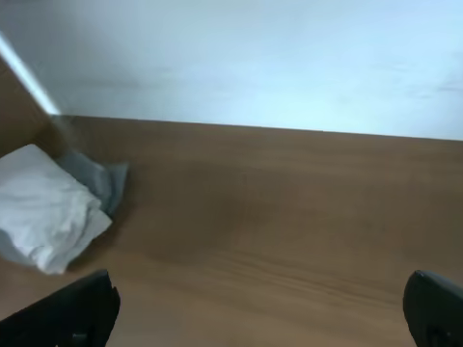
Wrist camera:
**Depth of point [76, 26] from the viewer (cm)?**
Somewhere near 82.1cm.

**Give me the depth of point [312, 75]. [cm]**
I'd say 68.7cm.

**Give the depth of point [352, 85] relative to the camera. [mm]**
It's roughly 668mm from the lens.

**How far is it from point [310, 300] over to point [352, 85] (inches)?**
Around 18.0in.

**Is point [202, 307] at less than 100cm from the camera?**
yes

